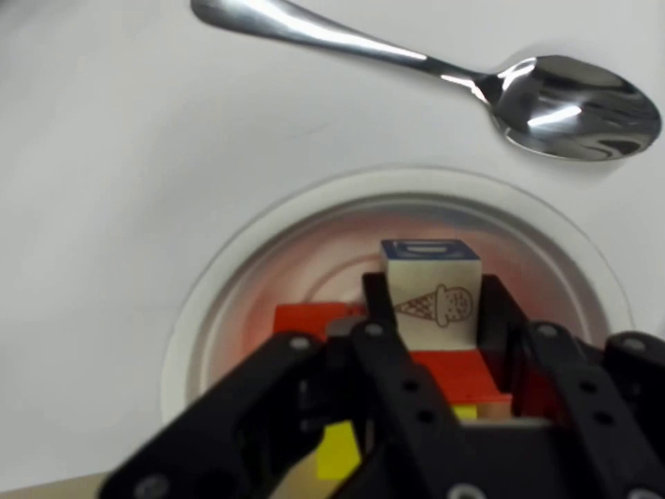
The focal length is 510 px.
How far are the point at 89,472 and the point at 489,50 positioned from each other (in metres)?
0.249

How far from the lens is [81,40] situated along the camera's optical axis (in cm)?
18.8

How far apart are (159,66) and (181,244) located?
0.069 m

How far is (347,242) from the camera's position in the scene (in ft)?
0.657

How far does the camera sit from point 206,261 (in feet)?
0.690

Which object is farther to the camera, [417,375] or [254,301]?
[254,301]

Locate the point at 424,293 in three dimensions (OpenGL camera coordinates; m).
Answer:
(0.029, -0.014, -0.161)

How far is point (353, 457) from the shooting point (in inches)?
7.48

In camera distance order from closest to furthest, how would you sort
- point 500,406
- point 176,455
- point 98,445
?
point 176,455 → point 500,406 → point 98,445

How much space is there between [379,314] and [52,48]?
0.155 meters

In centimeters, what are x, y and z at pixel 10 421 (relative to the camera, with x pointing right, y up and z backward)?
(-14.1, -7.5, -22.3)

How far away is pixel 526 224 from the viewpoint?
0.182m

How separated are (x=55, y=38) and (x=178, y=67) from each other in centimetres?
4.5

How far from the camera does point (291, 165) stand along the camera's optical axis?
0.203 m

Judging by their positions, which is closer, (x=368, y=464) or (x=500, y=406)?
(x=368, y=464)

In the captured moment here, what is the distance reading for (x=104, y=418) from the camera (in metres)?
0.226

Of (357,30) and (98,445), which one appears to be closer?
(357,30)

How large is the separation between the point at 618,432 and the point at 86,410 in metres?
0.213

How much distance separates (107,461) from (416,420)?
0.644 feet

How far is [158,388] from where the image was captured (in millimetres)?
224

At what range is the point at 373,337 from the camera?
0.124 metres

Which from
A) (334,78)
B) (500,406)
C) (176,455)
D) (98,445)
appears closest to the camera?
(176,455)

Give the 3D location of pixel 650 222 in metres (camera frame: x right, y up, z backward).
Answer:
(0.138, 0.012, -0.219)
